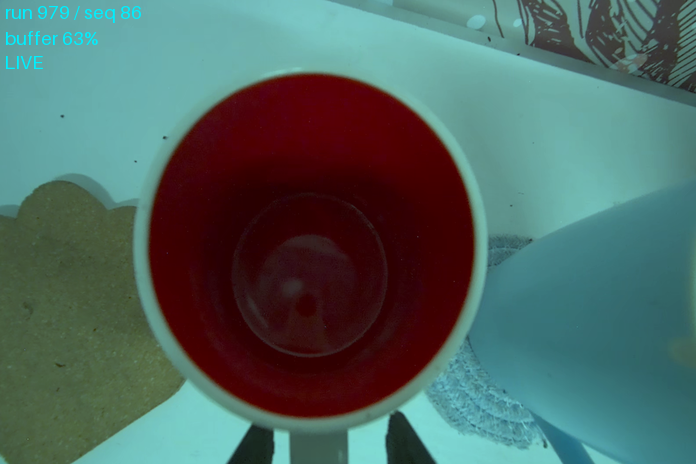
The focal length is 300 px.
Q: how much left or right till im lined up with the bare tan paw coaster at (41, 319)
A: left: 13.6 centimetres
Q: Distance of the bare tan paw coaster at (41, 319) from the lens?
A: roughly 14.1 centimetres
